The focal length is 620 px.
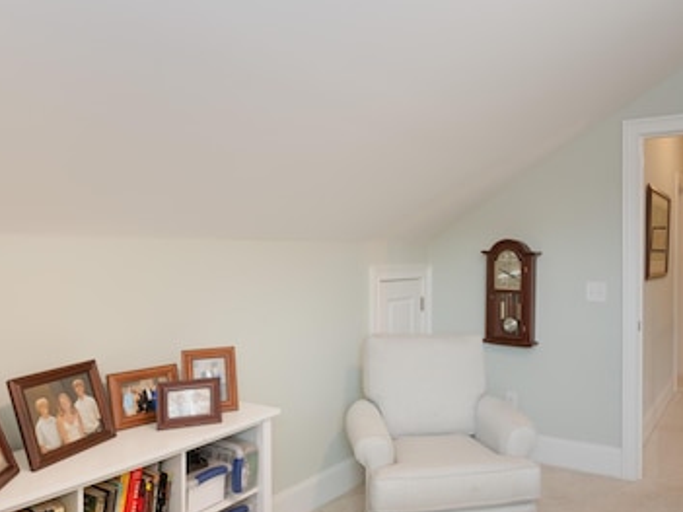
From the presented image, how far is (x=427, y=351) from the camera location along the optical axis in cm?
288

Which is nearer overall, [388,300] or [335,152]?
[335,152]

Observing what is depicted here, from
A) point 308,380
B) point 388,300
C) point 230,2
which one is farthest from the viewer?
point 388,300

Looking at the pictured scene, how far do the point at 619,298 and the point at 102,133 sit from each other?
2719mm

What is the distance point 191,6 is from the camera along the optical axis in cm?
146

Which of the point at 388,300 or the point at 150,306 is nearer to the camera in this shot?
the point at 150,306

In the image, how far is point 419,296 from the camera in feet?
12.6

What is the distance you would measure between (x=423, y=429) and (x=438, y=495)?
1.96ft

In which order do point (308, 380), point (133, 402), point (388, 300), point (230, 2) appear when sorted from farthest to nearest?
point (388, 300) → point (308, 380) → point (133, 402) → point (230, 2)

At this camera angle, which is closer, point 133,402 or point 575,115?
point 133,402

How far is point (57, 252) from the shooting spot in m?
2.10

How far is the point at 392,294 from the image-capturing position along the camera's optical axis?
3.60 meters

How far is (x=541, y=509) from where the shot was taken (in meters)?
2.89

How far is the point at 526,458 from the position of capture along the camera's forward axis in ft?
7.75

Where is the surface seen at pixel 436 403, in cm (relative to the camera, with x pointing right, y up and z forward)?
(45, -68, 279)

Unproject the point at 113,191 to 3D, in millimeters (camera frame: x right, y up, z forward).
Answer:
(-667, 187, 1967)

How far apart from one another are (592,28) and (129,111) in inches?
66.5

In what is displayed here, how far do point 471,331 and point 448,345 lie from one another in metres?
0.96

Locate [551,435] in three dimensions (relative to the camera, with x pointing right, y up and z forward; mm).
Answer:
(1256, -1068, 3515)

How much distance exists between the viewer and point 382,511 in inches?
86.0

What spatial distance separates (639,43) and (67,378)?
255 centimetres

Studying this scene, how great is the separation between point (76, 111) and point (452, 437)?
1.97 m

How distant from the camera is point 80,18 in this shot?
1373 mm
